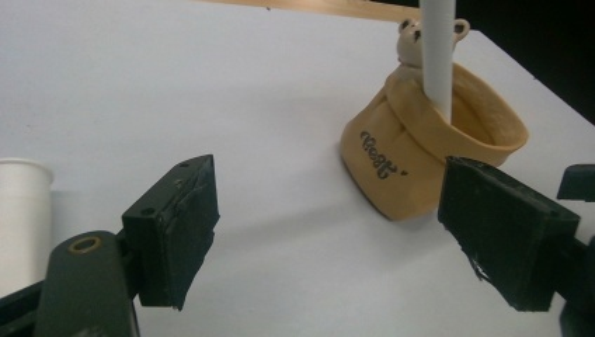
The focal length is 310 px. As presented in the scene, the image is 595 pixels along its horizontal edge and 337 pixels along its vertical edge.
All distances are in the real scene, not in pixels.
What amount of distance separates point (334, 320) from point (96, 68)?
0.704ft

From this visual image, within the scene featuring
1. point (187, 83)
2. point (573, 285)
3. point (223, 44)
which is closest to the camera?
point (573, 285)

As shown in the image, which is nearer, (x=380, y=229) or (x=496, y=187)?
(x=496, y=187)

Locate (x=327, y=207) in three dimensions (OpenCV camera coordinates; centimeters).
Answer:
(1.9, 2.4, 18.9)

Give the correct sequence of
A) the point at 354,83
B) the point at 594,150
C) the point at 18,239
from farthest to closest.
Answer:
1. the point at 594,150
2. the point at 354,83
3. the point at 18,239

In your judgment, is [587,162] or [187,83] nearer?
[187,83]

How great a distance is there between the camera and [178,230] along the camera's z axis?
0.07 m

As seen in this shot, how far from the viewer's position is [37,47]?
197 millimetres

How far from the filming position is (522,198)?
0.227 ft

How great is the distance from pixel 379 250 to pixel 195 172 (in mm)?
133

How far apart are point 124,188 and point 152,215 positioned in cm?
11.0

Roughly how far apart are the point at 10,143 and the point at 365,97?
249mm

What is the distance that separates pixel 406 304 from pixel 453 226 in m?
0.10

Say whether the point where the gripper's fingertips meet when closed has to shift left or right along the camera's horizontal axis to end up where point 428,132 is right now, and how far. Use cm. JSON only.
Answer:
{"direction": "right", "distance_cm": 5.5}

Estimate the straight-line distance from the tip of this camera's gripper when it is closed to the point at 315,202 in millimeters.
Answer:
79

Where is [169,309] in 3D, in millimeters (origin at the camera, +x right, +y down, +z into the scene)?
(-55, 60, 129)

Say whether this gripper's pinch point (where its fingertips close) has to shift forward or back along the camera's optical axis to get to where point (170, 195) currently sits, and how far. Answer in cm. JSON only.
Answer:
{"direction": "back", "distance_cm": 4.0}

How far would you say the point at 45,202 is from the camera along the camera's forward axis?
0.408 ft

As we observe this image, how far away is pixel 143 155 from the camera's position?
0.17 meters

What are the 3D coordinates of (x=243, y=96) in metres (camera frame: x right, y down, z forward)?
(-0.041, -0.055, 0.229)

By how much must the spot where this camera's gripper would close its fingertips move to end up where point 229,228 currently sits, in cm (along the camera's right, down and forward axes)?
(-4.6, 2.9, 4.9)

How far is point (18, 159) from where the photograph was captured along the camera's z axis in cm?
12.3

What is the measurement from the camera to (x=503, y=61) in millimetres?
466

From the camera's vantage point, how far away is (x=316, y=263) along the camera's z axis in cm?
16.3

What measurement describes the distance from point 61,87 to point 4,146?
0.05 m

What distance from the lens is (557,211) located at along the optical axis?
0.210 ft

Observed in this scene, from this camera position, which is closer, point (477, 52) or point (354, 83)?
point (354, 83)
